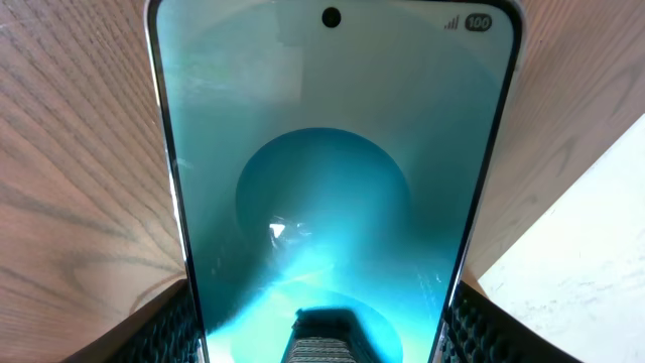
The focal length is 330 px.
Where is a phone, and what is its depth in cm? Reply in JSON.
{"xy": [333, 97], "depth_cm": 6.2}
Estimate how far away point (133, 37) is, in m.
0.13
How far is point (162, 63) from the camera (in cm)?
6.1
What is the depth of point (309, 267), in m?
0.08
